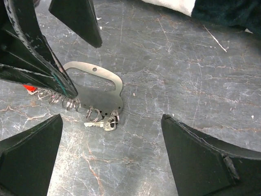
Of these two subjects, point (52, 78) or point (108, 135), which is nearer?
point (52, 78)

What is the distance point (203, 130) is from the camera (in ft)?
0.944

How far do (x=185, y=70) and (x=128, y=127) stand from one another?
14.3 centimetres

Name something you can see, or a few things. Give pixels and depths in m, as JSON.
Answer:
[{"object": "small silver key", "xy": [100, 123], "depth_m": 0.287}]

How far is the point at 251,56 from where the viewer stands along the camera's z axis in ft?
1.088

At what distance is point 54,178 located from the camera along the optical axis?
0.259m

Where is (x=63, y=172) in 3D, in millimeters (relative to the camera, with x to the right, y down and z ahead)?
(-105, 115, 263)

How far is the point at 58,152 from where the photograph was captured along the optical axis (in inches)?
10.72

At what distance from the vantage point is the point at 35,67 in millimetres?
149

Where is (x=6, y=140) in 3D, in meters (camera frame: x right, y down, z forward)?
(-0.065, 0.022, 0.086)

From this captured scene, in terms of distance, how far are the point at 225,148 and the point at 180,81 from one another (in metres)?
0.243

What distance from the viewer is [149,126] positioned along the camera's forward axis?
28.9 cm

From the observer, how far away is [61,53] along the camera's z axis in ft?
1.092

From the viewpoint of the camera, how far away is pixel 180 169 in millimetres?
113

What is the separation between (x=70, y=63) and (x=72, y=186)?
8.36 inches

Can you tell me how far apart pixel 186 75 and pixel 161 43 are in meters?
0.077

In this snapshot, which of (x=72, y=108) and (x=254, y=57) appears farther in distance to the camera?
(x=254, y=57)

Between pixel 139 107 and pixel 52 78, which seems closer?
pixel 52 78
